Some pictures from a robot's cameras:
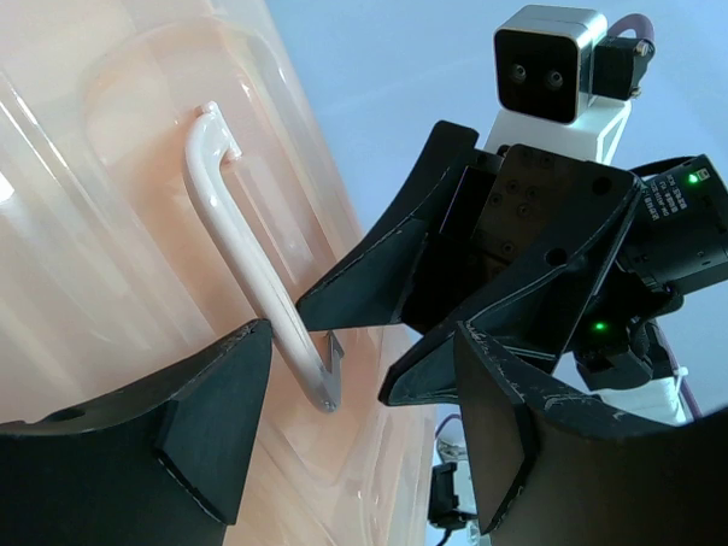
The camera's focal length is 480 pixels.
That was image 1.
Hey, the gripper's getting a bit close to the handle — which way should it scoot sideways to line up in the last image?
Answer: left
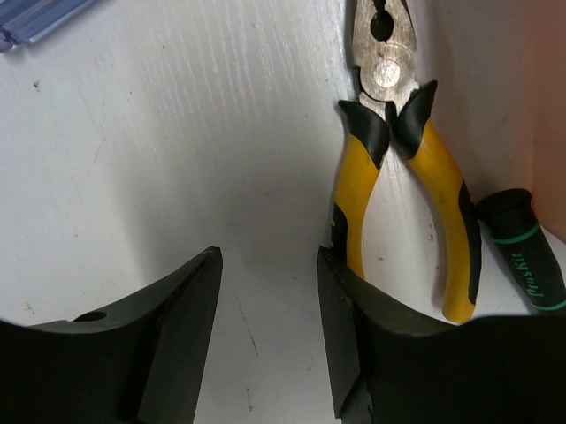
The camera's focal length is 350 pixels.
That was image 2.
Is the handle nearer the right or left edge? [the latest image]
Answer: right
